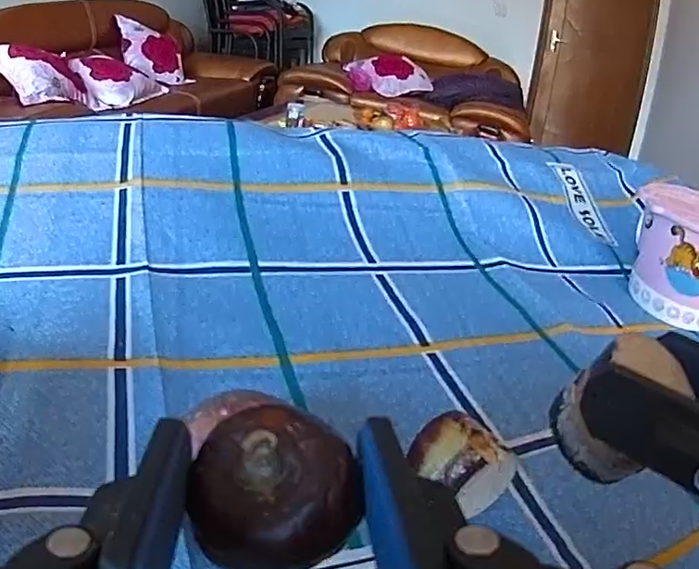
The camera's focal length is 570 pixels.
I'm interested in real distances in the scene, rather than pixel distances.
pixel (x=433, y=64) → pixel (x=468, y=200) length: 134.0 in
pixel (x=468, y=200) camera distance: 16.8 in
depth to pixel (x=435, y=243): 15.5 in
